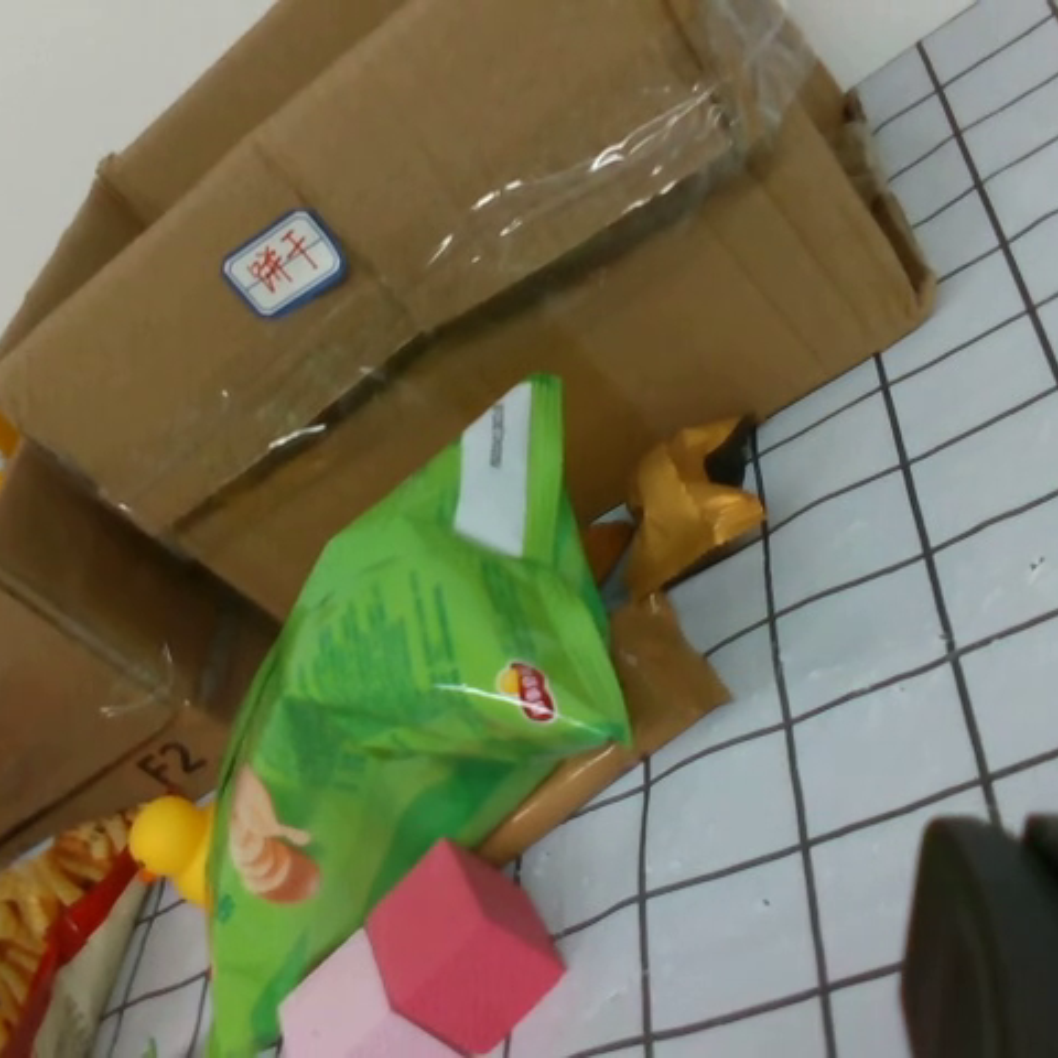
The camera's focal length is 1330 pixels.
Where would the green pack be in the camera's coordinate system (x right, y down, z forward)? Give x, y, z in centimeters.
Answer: (-1.1, 2.8, 33.2)
